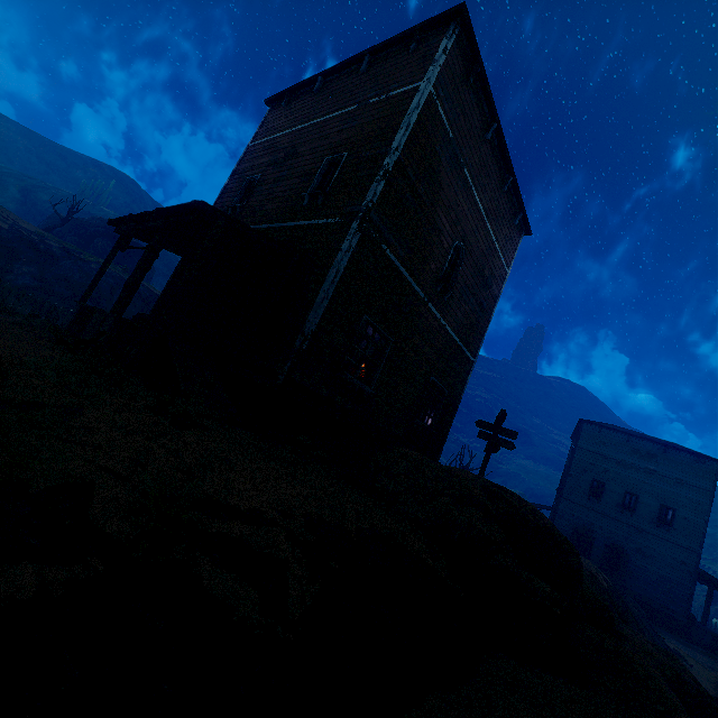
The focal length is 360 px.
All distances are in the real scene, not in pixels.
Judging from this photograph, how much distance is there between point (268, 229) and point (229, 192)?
4278 mm

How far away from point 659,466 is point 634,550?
5971 millimetres

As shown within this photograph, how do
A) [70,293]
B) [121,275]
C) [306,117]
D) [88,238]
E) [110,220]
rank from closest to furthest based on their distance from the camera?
[110,220] < [306,117] < [70,293] < [121,275] < [88,238]

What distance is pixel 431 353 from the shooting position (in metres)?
11.2

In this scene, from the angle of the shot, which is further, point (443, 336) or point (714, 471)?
point (714, 471)

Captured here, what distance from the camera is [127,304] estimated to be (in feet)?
30.0

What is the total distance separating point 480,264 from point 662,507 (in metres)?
24.1

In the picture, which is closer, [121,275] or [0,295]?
[0,295]

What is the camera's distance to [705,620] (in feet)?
77.0

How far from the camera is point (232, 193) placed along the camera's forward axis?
41.6ft

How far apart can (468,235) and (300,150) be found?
584 cm

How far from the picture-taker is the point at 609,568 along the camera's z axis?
2412 cm

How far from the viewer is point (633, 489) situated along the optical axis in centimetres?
2514

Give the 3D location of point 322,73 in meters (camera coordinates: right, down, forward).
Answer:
(-1.22, -9.52, 11.97)

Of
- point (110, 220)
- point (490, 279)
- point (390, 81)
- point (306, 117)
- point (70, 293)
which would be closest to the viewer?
point (390, 81)

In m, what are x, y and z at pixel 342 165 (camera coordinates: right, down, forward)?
(-0.42, -4.97, 9.22)

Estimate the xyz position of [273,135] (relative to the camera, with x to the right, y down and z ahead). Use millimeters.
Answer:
(-3061, -7983, 12805)

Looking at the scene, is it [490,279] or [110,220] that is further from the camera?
[490,279]

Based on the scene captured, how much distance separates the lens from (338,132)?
399 inches

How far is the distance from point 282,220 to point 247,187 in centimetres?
373

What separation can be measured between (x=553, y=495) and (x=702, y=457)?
63.3m

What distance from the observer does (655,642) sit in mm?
12078

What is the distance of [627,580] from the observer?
23578mm
